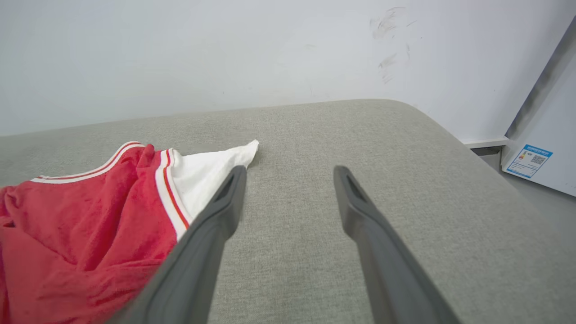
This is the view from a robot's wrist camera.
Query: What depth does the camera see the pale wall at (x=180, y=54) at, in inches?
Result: 20.3 in or so.
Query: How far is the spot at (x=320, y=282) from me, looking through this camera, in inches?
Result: Its depth is about 6.9 in.
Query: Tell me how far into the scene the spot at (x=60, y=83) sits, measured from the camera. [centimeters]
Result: I'd say 52.7 cm.
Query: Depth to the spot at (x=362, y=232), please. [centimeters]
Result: I'd say 7.9 cm.
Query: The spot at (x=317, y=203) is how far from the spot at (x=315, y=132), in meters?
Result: My estimate is 0.141 m.
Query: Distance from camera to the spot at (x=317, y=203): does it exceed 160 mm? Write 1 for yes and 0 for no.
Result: 1
